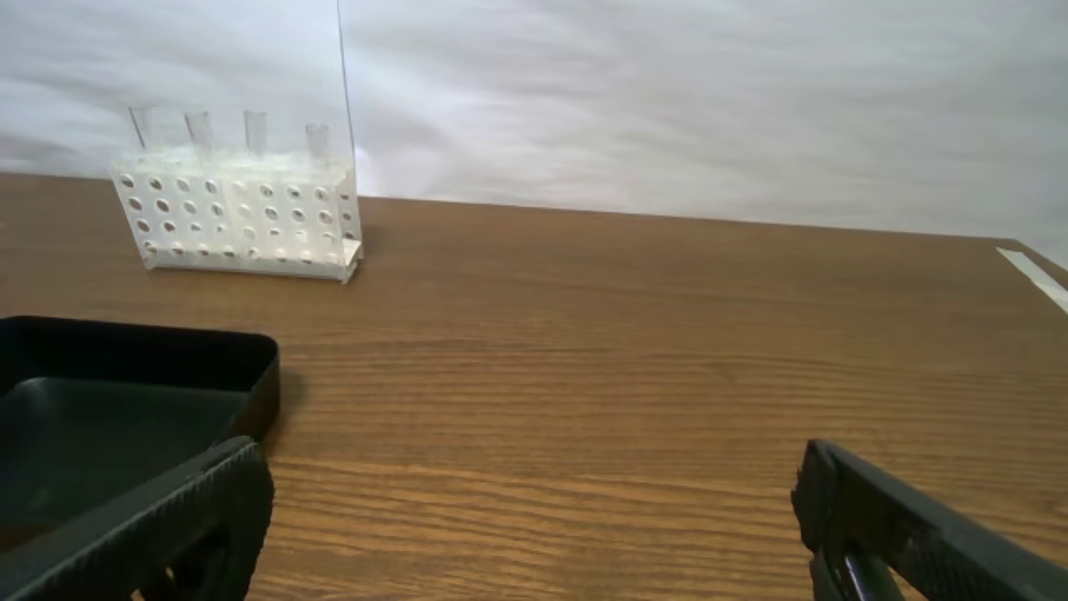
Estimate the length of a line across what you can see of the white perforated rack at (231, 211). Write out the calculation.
Physical span ≈ 18.4 cm
Edges: (116, 184), (356, 201)
Apparent span = √((356 − 116)² + (201 − 184)²) = 241 px
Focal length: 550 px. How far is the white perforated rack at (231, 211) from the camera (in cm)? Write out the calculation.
Distance = focal length × physical span / apparent span = 550 × 18.4 / 241 = 42.0 cm
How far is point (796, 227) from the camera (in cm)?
62.3
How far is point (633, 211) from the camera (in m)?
0.63
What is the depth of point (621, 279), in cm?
49.9
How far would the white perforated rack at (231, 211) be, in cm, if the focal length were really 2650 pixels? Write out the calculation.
Distance = focal length × physical span / apparent span = 2650 × 18.4 / 241 = 202.3 cm
